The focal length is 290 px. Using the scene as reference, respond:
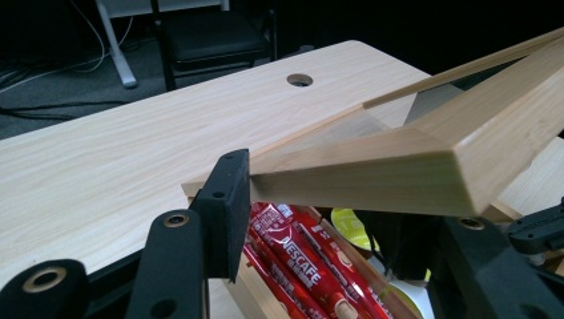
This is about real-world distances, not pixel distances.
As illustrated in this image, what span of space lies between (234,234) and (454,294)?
0.06m

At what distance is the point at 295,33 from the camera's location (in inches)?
74.95

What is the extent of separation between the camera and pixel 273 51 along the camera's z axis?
133.7cm

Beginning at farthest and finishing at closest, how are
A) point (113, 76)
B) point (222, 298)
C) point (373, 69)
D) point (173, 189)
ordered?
point (113, 76) > point (373, 69) > point (173, 189) > point (222, 298)

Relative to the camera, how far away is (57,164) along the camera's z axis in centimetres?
35.4

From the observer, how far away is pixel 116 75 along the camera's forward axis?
5.634 feet

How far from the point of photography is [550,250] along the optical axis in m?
0.21

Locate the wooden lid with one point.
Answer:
(399, 165)

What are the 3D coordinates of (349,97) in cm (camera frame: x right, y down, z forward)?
(12.2, -10.9, 51.2)

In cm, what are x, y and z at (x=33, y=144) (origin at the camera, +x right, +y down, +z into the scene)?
(-32.5, -1.9, 37.6)

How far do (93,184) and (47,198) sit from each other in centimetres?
4.7

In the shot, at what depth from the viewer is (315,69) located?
1.898 feet

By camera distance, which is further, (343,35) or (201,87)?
(343,35)

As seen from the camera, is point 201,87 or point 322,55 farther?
point 322,55

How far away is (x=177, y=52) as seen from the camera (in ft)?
3.46

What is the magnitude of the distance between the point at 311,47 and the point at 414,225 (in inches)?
81.50

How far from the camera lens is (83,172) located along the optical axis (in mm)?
348
